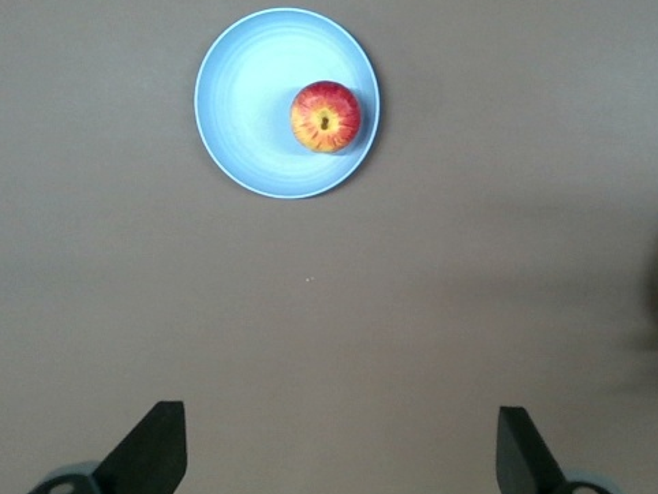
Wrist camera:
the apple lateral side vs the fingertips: left
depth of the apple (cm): 52.1
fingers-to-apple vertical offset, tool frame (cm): up by 15.1
